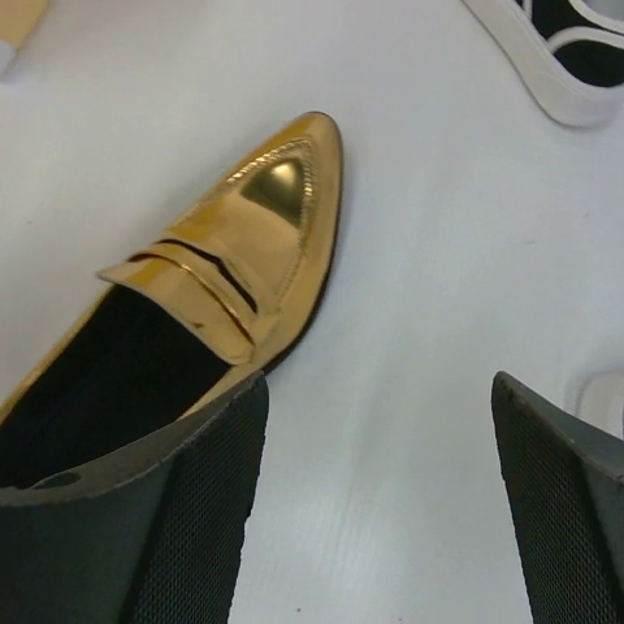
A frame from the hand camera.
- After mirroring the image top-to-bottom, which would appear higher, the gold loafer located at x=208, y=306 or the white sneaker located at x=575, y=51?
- The gold loafer.
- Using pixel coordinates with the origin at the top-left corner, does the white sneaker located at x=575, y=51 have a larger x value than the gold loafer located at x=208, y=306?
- Yes.
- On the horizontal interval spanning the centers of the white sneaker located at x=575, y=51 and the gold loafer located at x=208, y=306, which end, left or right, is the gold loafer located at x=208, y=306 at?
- Left.
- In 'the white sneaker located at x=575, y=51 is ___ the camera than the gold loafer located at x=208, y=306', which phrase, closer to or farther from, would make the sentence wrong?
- Closer to.
